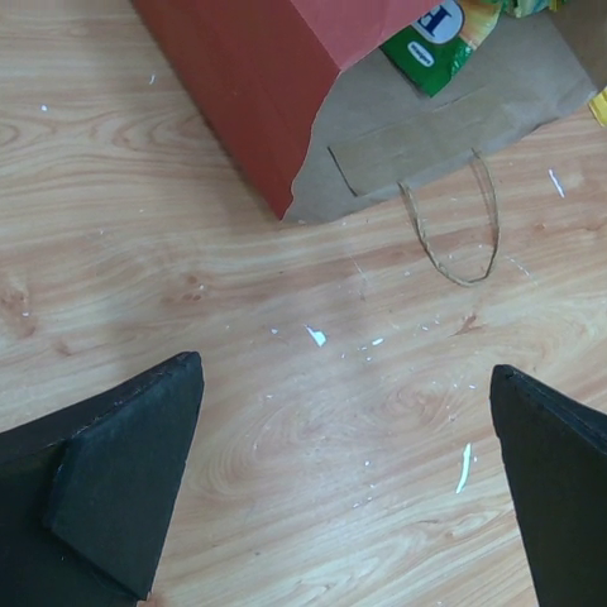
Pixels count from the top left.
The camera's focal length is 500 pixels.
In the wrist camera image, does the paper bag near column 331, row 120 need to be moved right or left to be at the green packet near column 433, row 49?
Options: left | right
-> right
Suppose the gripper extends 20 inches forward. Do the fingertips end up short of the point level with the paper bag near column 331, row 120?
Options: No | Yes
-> No
